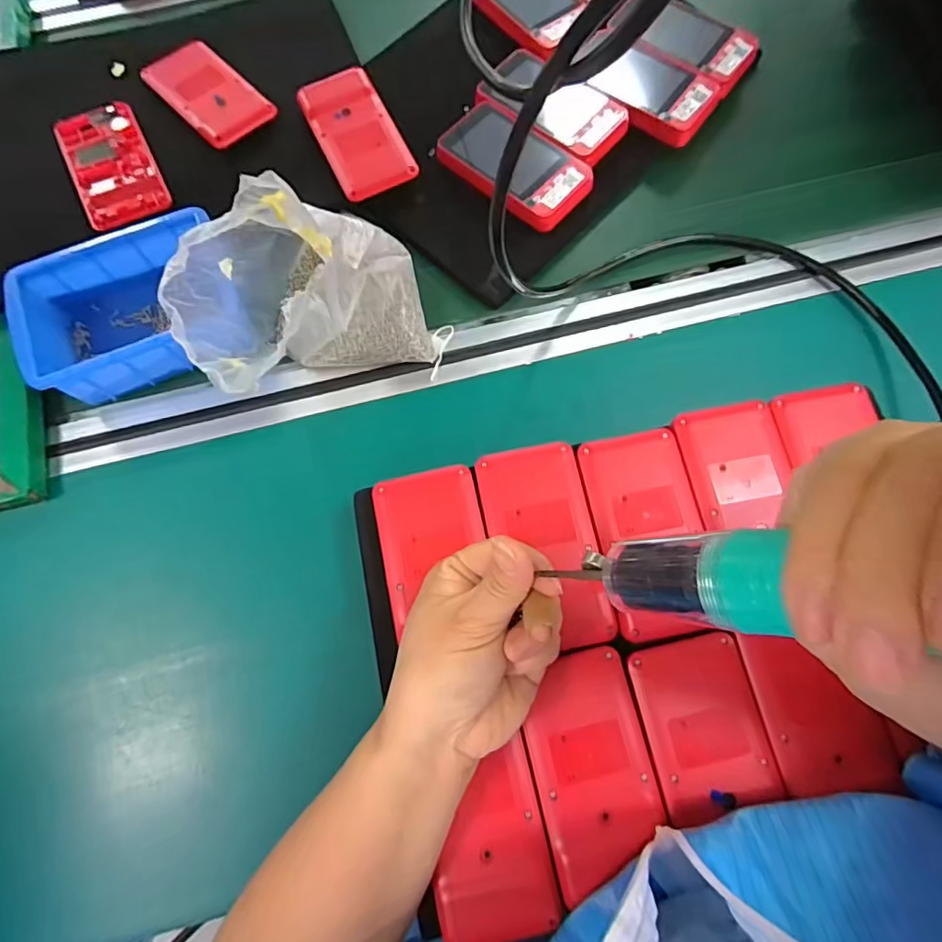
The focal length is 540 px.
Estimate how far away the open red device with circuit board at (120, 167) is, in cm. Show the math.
Edges: (90, 110), (135, 222)
True span ~ 9.7 cm
Apparent span = sqrt((135 - 90)**2 + (222 - 110)**2) = 121 px
Depth = focal length * true span / apparent span = 540 * 9.7 / 121 = 43.3 cm
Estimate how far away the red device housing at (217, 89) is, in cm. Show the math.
Edges: (167, 55), (249, 134)
True span ~ 9.6 cm
Apparent span = sqrt((249 - 167)**2 + (134 - 55)**2) = 114 px
Depth = focal length * true span / apparent span = 540 * 9.6 / 114 = 45.5 cm
